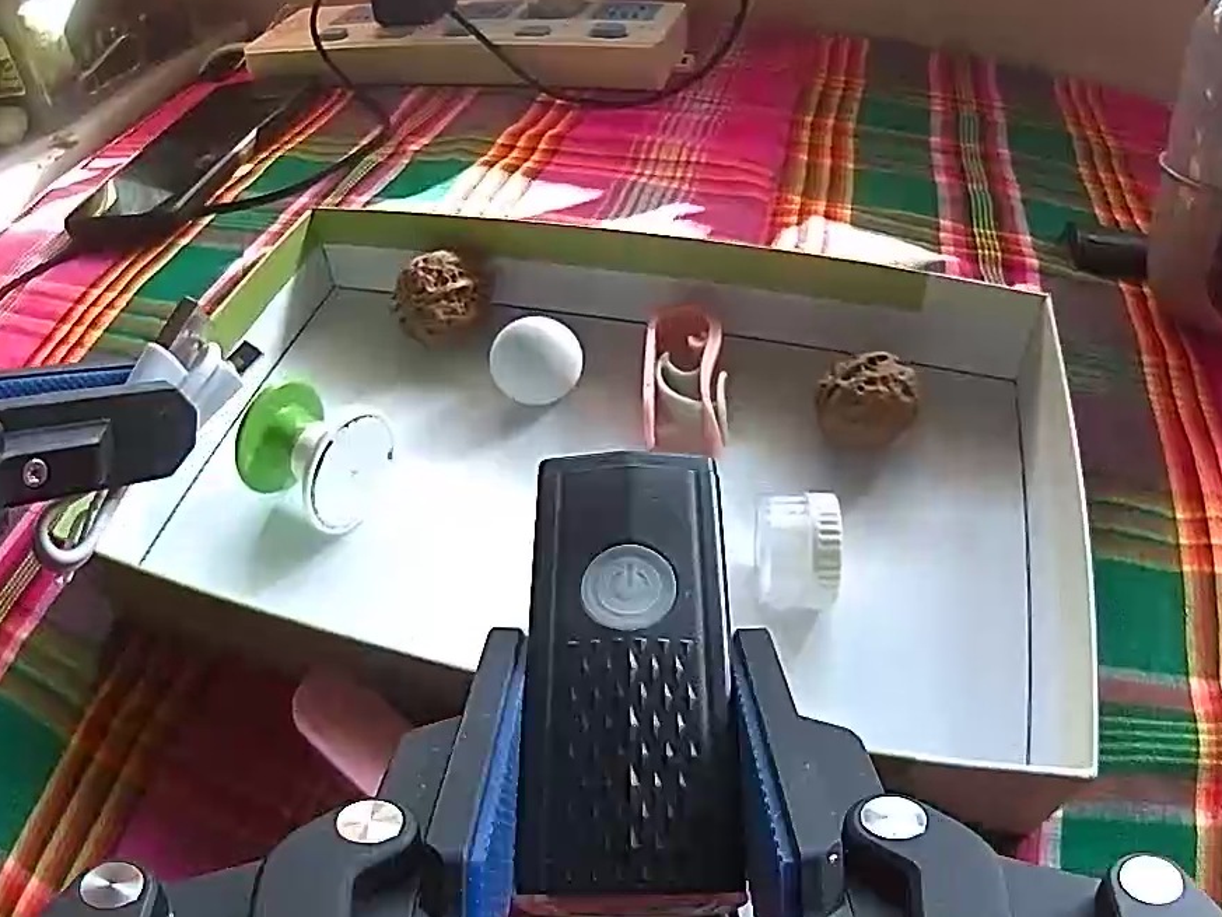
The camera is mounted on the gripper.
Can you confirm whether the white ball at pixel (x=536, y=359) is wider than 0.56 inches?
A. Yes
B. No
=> A. Yes
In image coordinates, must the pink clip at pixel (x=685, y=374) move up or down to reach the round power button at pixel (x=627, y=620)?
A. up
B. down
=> B. down
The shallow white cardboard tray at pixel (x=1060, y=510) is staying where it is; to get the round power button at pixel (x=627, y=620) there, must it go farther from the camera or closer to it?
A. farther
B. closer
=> A. farther
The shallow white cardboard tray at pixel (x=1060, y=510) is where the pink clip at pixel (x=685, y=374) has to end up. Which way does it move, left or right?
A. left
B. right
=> B. right
